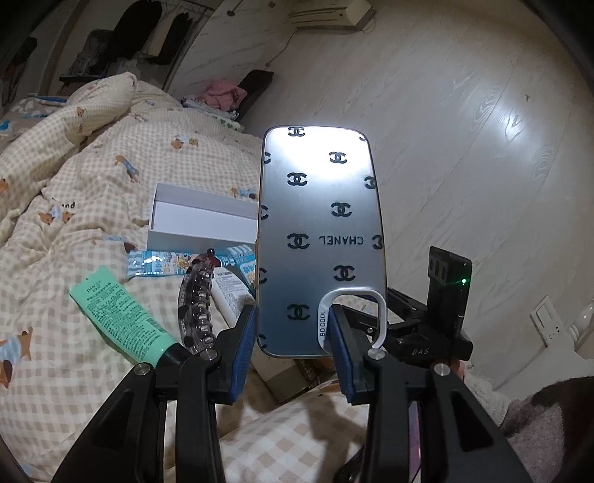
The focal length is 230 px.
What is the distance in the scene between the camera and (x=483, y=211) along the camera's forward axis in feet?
1.750

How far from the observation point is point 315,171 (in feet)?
0.442

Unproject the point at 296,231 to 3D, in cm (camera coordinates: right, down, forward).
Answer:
(0.3, -1.3, 12.8)

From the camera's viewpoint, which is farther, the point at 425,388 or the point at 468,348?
the point at 468,348

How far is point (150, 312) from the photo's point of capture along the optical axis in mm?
176

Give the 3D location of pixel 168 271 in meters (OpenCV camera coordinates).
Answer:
(-0.133, 0.020, 0.223)

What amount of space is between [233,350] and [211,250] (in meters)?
0.181

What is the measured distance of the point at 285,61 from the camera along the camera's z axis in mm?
1288

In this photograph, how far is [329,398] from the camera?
126 millimetres

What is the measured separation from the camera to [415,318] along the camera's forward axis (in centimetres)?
23.3

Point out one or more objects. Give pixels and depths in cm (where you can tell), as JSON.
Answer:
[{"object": "mirrored phone case", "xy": [319, 230], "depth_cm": 12.8}, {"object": "bed", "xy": [74, 179]}, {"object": "white box", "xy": [201, 220], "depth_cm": 39.1}]

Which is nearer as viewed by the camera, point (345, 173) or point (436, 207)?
point (345, 173)

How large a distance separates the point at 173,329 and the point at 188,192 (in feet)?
0.984

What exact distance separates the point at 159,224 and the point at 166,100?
1063mm

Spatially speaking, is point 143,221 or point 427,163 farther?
point 427,163

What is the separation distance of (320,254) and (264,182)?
0.054 metres

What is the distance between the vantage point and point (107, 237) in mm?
211

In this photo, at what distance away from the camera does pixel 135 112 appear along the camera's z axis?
647 mm
